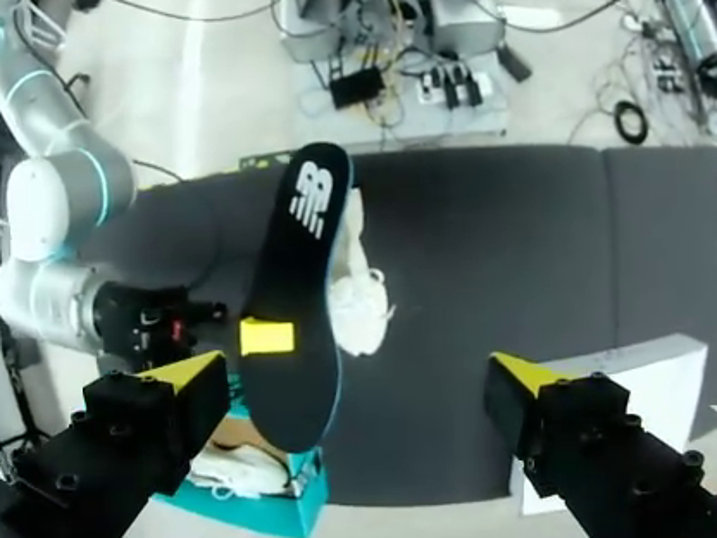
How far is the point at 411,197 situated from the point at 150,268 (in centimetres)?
56.2

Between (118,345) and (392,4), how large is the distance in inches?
50.51

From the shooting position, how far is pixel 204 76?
1446 millimetres

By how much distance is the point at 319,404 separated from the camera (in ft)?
0.920

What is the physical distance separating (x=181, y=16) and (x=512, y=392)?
85.29 inches

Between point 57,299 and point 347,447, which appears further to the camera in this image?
point 347,447

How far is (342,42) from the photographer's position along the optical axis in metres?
1.110

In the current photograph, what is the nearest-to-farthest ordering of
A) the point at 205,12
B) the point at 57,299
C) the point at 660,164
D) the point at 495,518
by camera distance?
1. the point at 57,299
2. the point at 660,164
3. the point at 495,518
4. the point at 205,12

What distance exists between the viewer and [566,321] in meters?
0.574

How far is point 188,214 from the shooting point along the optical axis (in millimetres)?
673

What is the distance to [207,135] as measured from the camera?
1465 mm

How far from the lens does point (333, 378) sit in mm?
278

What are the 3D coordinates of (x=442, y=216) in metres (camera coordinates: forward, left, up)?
(0.595, -0.140, 0.086)

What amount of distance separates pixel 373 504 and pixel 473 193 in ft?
2.163

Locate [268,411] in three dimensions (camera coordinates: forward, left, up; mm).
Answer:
(286, 75, -122)

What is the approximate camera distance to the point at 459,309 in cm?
60.4

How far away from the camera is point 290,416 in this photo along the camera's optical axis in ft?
0.932

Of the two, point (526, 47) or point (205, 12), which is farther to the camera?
point (205, 12)

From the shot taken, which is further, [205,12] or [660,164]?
[205,12]

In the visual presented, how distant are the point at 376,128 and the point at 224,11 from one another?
1087mm

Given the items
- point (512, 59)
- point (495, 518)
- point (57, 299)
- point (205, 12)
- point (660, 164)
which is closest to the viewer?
point (57, 299)

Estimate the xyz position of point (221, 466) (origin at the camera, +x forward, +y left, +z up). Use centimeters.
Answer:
(62.3, 27.2, -40.7)

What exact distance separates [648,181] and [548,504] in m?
0.637
